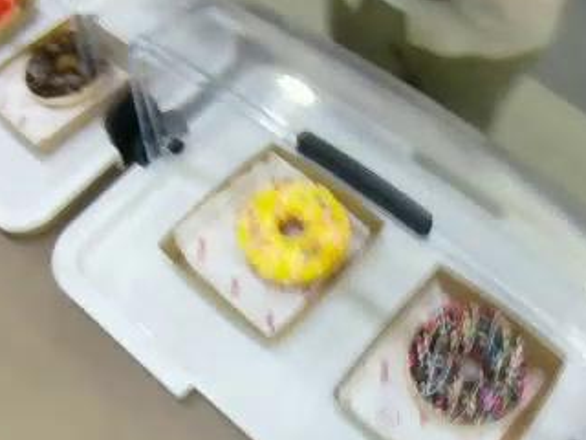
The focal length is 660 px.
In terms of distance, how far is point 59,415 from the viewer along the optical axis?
50.8cm

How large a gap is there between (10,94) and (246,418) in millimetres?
434

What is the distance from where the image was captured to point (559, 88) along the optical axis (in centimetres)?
183.5

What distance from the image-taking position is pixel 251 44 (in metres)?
0.457

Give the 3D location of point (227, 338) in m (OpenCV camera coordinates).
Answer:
(-0.053, 0.095, 0.534)

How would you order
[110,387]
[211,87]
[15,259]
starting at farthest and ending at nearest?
[15,259] → [110,387] → [211,87]

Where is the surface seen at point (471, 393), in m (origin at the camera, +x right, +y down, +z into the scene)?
(0.133, 0.126, 0.469)

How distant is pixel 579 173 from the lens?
1.679m

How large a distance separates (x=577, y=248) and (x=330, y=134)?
0.540ft

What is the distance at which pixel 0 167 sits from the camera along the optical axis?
62.4 centimetres

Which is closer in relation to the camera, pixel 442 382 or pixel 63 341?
pixel 442 382

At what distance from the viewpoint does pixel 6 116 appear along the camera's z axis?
2.133ft

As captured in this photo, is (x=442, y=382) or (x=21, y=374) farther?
(x=21, y=374)

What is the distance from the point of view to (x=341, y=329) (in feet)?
1.760

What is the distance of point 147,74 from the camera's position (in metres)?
0.474

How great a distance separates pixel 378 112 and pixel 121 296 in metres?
0.275

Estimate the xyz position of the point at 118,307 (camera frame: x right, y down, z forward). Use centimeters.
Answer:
(-14.9, 7.1, 54.8)

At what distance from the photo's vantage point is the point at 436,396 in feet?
1.560

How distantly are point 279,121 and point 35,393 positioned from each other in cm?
31.0

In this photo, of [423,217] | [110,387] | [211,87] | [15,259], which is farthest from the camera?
[15,259]

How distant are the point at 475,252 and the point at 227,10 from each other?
26.0cm

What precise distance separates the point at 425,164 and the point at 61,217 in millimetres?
365

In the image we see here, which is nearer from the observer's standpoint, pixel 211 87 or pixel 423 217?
pixel 423 217
